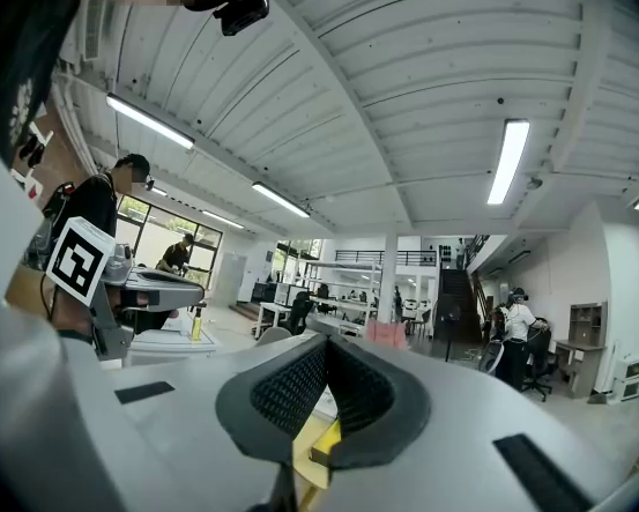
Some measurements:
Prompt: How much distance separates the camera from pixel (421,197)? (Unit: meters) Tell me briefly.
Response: The camera's distance to pixel (421,197) comes out to 2.49 m.

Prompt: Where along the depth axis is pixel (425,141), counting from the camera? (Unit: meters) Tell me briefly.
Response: Pixel (425,141) appears at a camera distance of 1.50 m.

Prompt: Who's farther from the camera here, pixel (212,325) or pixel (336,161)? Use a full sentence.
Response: Checking pixel (212,325) against pixel (336,161), the farther from the camera turns out to be pixel (212,325).

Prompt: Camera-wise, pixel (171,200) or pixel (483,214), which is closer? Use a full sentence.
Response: When pixel (171,200) and pixel (483,214) are compared by distance to the camera, the closer is pixel (483,214).

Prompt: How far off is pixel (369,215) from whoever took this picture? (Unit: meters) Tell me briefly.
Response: The camera's distance to pixel (369,215) comes out to 3.56 m.

